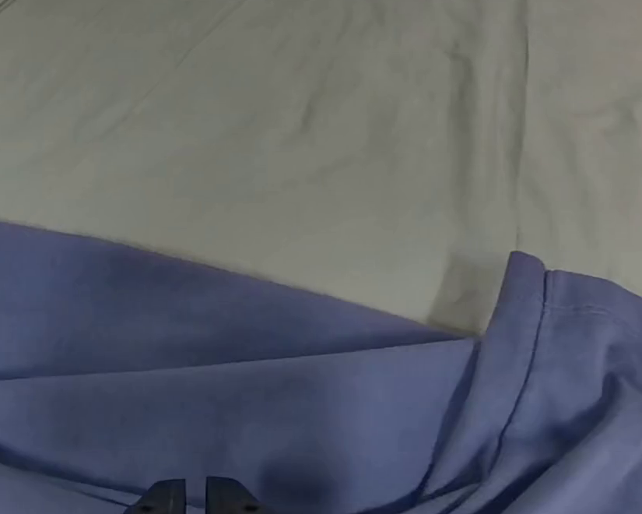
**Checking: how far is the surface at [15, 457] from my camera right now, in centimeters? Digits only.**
12.8

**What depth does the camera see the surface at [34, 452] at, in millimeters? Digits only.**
131

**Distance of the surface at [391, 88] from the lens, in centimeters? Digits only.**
26.2

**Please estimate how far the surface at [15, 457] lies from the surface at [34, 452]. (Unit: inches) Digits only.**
0.4

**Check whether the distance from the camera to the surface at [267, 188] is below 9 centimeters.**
no

